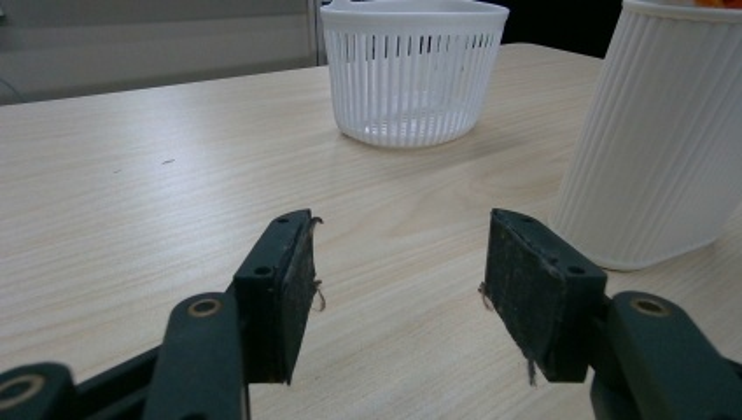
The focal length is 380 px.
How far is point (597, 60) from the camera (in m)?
0.629
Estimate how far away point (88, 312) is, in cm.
16.2
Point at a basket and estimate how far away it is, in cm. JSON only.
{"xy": [413, 48], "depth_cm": 25.1}
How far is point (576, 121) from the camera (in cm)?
38.2
